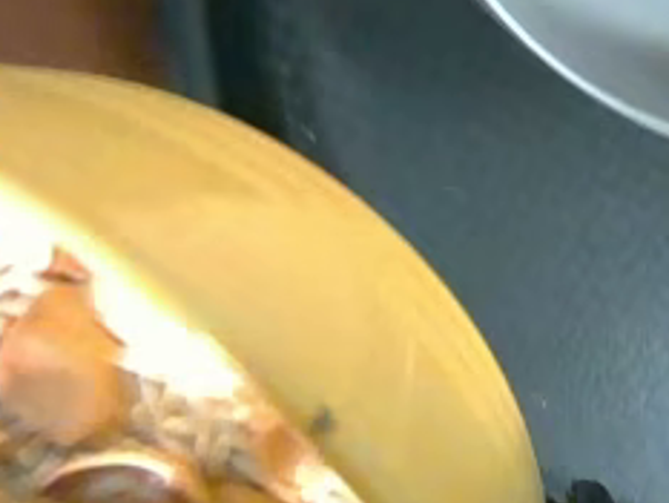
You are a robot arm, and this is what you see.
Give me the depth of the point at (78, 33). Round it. 20 cm.
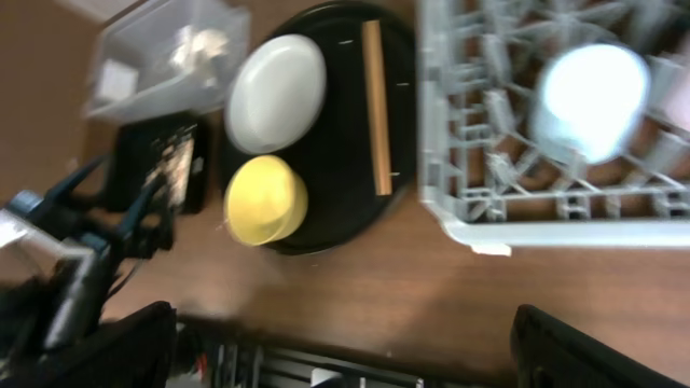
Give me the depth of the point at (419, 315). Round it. 38 cm.
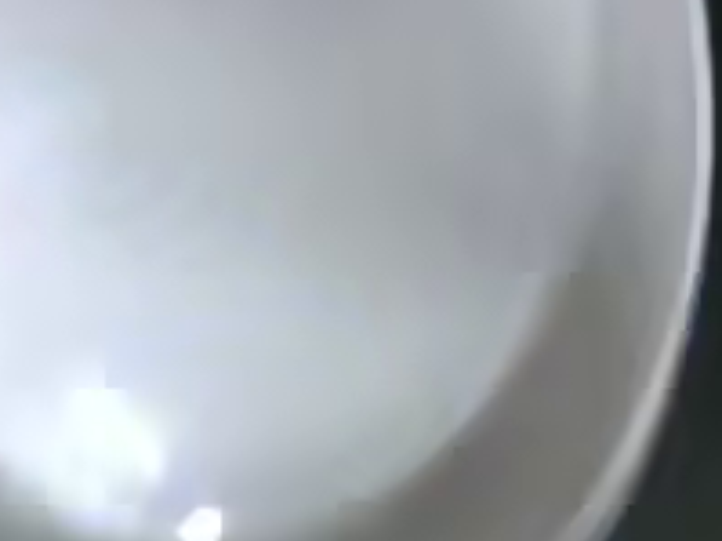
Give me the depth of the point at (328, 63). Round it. 16 cm.
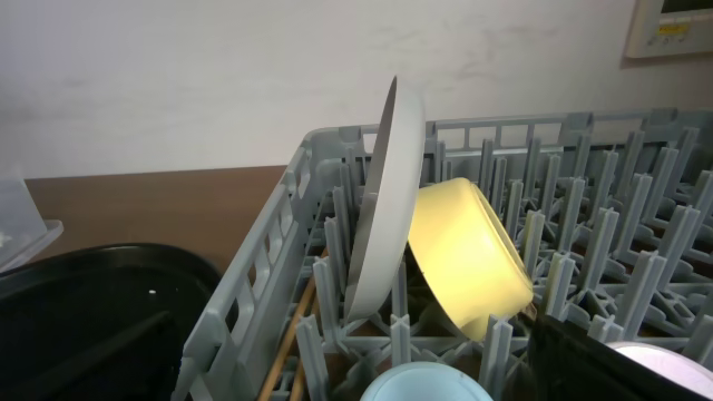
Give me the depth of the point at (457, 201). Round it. 24 cm.
